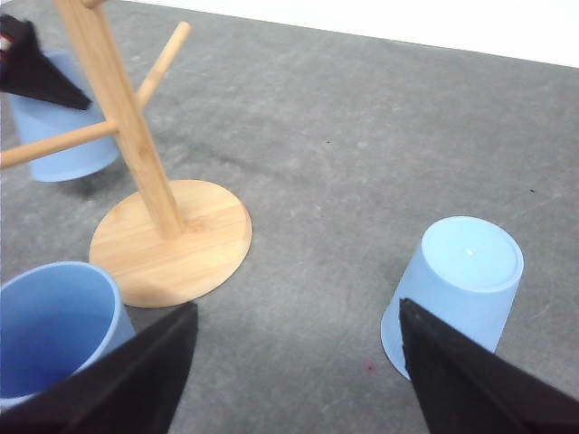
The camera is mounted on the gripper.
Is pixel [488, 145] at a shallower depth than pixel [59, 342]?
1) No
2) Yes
1
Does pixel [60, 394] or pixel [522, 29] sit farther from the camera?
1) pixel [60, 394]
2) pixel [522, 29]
2
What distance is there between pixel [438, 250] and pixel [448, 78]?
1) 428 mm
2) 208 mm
1
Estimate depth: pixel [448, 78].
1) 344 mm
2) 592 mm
2
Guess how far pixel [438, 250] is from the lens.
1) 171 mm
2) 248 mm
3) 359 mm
2
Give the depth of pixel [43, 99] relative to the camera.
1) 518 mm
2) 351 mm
2
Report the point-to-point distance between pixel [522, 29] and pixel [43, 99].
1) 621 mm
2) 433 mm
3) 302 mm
1
